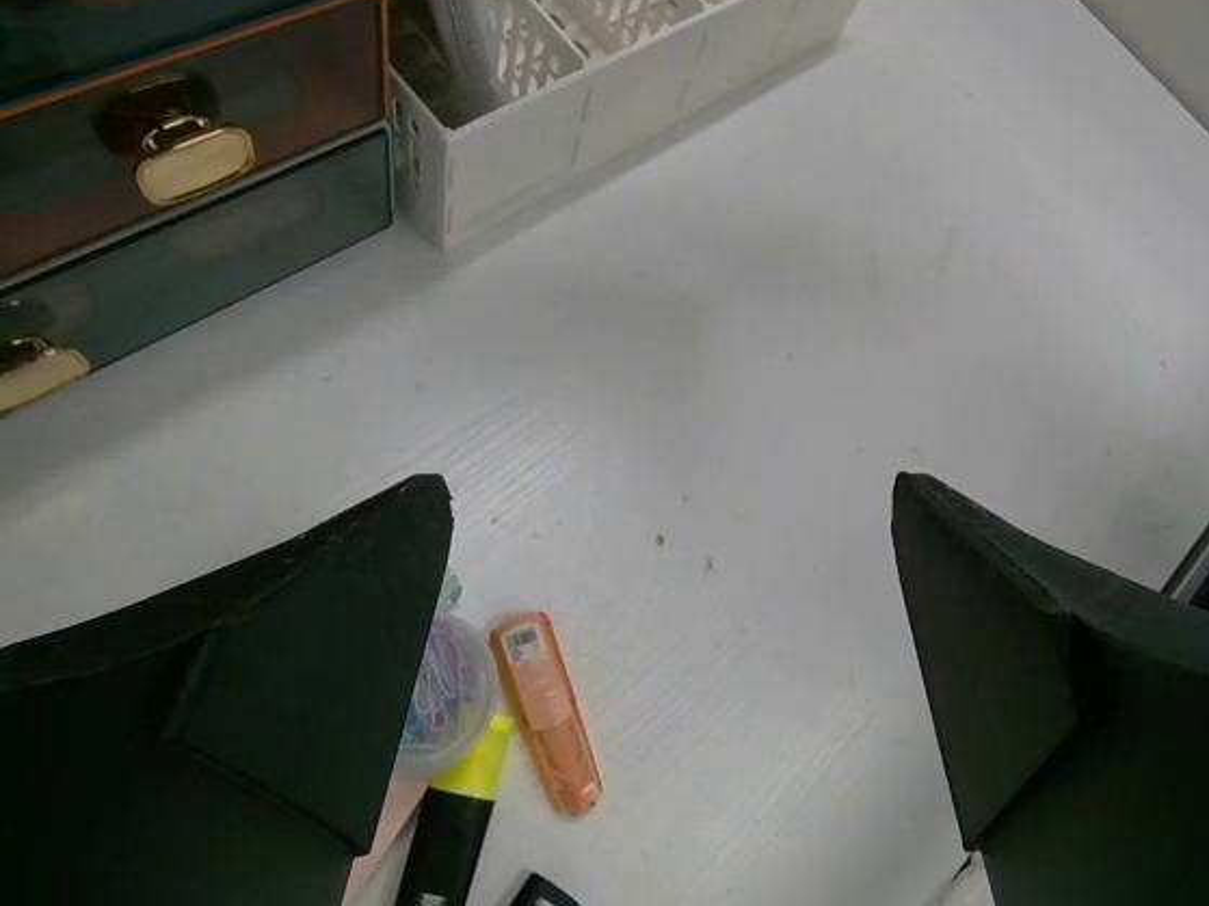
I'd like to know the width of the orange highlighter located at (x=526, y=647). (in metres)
0.025 metres
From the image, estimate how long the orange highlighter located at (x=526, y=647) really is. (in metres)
0.085 metres
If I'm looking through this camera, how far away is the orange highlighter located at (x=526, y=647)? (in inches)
14.1 inches
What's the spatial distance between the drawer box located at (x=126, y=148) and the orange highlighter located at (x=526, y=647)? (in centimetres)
23.6 centimetres
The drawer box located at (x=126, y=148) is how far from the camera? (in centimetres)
27.5 centimetres
